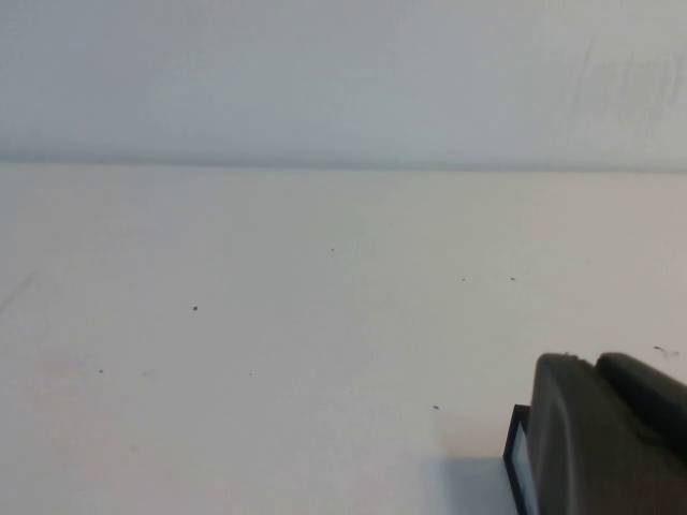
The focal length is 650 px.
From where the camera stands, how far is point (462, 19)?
2.251 feet

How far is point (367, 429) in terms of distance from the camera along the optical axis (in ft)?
1.279

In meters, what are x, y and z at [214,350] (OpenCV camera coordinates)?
(-0.089, 0.060, 0.460)

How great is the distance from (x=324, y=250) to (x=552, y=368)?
0.493 metres

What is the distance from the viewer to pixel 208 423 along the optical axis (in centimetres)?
39.5

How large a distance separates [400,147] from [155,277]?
353 mm

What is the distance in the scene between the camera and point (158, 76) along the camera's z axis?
71.8cm

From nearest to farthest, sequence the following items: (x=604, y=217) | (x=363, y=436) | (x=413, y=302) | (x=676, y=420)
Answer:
(x=676, y=420) → (x=363, y=436) → (x=413, y=302) → (x=604, y=217)

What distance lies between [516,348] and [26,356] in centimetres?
34.3

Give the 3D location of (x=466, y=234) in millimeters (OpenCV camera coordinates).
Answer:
(122, -31, 625)

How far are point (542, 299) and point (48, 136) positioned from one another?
0.583 m

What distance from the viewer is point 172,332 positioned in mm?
480

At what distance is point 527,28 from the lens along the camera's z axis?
0.692 m

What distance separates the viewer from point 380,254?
1.931 feet

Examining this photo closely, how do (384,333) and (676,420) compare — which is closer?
(676,420)

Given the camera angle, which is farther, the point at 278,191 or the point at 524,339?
the point at 278,191

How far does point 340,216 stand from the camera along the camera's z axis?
2.174 feet
